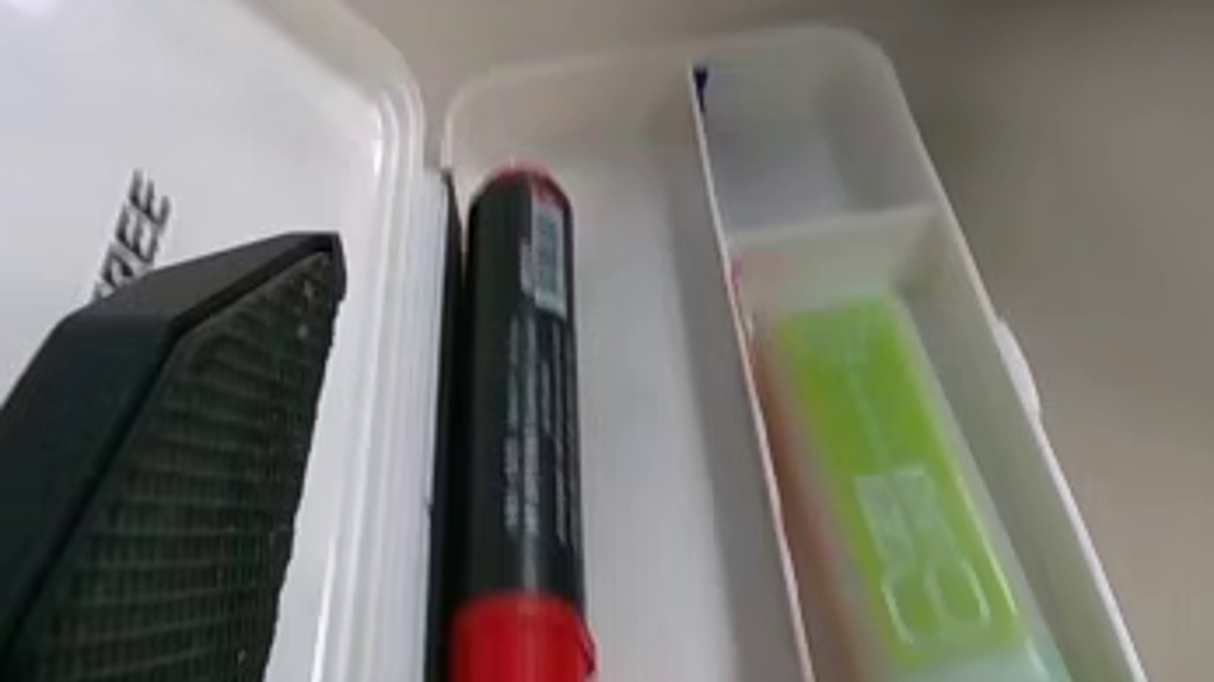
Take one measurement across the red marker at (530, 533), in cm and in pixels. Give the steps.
Actual span ~ 1.6 cm
Edges: (464, 532), (580, 534)
Apparent span = sqrt((580 - 464)**2 + (534 - 532)**2) = 116 px
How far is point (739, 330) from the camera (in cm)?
22.4
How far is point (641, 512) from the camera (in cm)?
21.0
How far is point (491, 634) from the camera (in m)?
0.174
